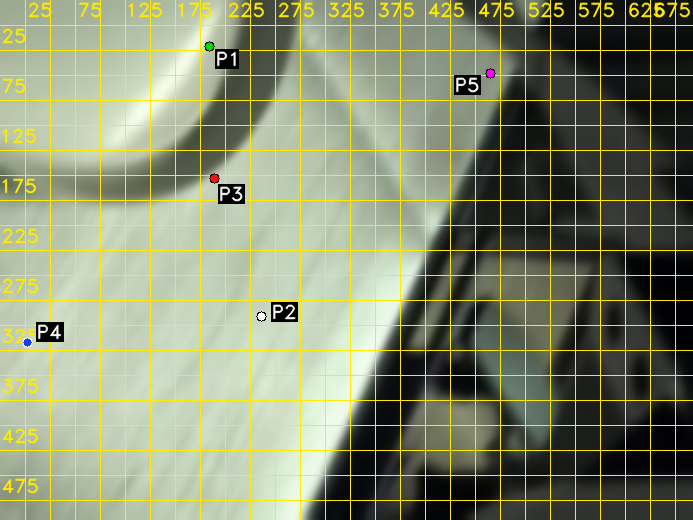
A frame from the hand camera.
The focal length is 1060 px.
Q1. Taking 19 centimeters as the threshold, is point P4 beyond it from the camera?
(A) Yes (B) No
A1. (A) Yes

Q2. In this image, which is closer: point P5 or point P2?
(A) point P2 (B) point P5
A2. (A) point P2

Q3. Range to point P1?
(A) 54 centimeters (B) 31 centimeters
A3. (A) 54 centimeters

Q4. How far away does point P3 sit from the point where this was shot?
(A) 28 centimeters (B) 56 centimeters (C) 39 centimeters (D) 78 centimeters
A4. (B) 56 centimeters

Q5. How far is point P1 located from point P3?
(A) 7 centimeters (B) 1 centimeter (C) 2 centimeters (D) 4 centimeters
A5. (A) 7 centimeters

